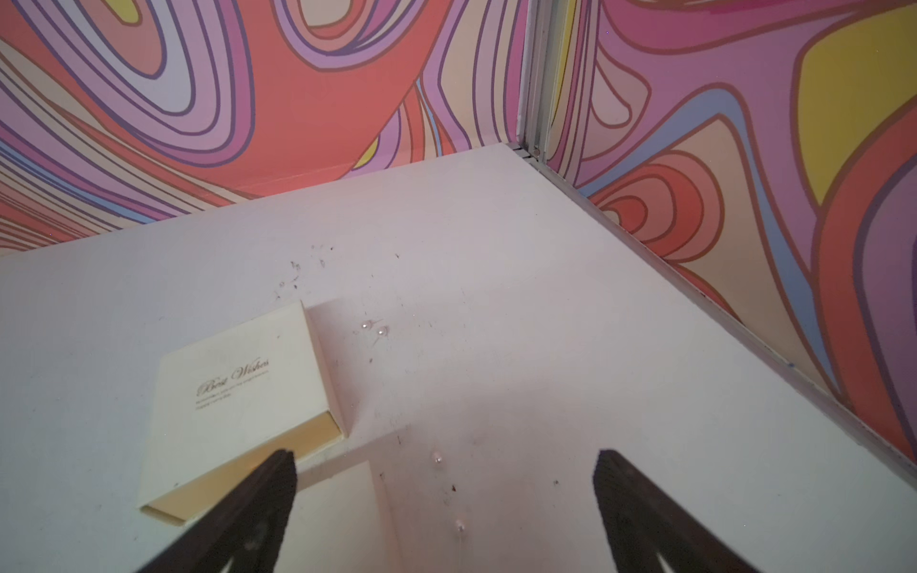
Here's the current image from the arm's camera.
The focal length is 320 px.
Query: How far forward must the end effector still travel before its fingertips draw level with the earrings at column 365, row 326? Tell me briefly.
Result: 6.0in ahead.
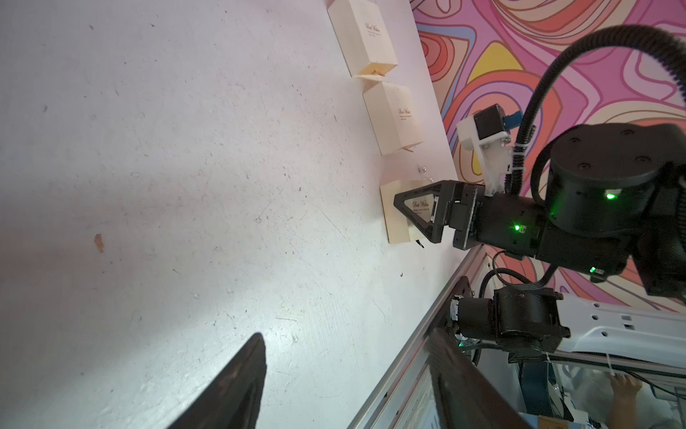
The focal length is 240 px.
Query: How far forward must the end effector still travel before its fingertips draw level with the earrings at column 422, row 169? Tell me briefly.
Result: 14.7in ahead.
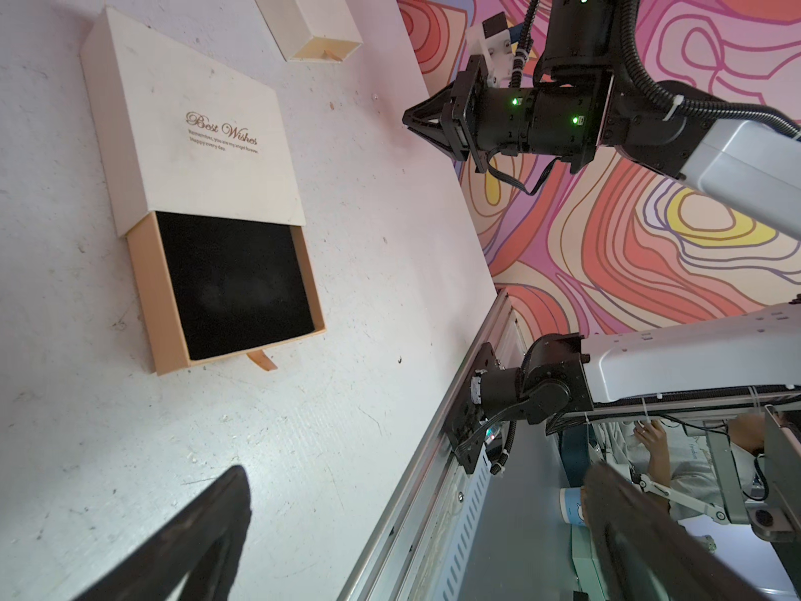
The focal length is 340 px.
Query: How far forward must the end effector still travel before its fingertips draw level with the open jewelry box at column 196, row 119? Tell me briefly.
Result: 5.3in ahead.
